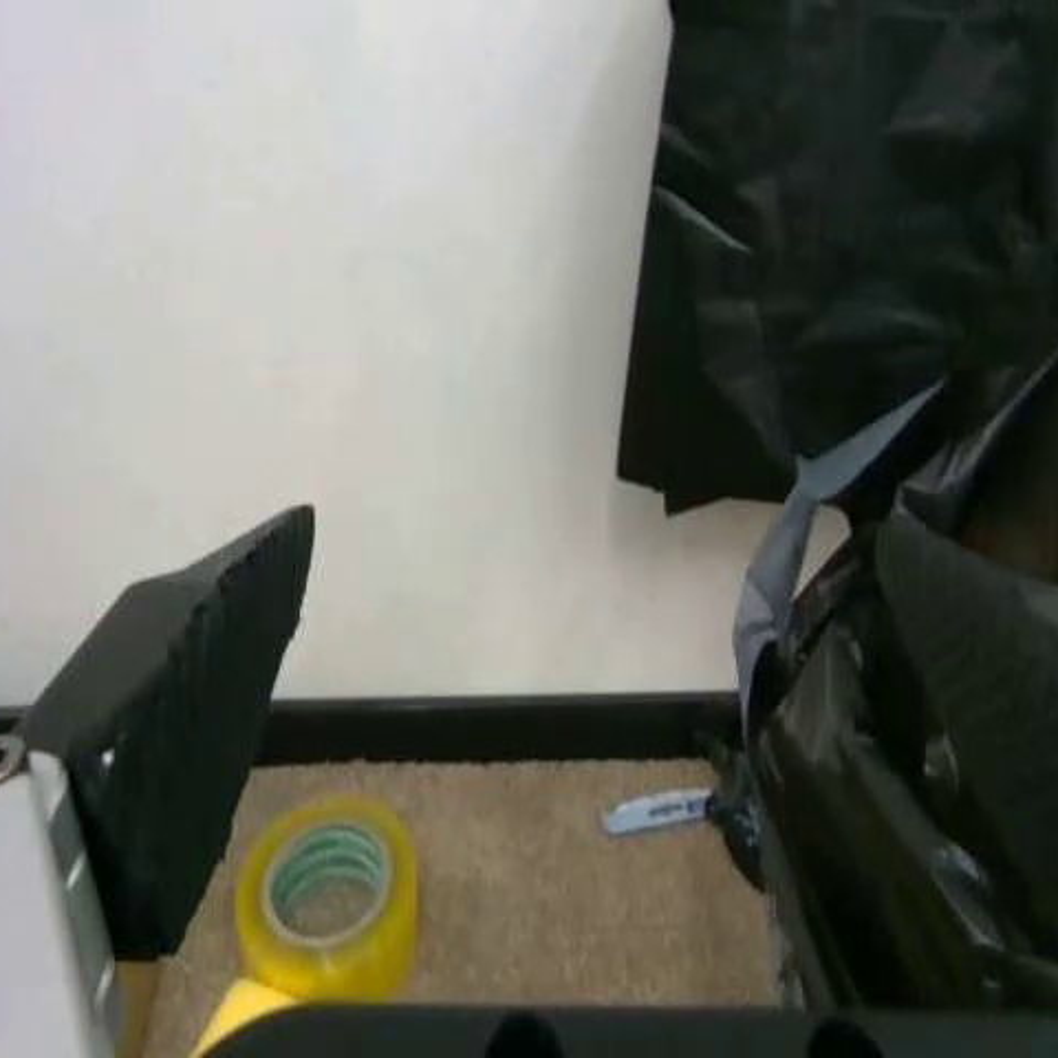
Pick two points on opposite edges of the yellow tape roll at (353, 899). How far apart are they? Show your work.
Physical size ≈ 12.1 cm
Edge pixels: (236, 899), (417, 899)
Size in the image = 417 − 236 = 181 px
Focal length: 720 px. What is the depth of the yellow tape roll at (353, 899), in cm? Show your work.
Distance = focal length × physical size / size in the image = 720 × 12.1 / 181 = 48.1 cm
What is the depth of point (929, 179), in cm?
43.8
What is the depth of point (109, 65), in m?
0.433
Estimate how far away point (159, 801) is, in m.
0.078
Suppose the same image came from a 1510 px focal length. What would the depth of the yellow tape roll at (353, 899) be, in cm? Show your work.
Distance = focal length × physical size / size in the image = 1510 × 12.1 / 181 = 100.9 cm
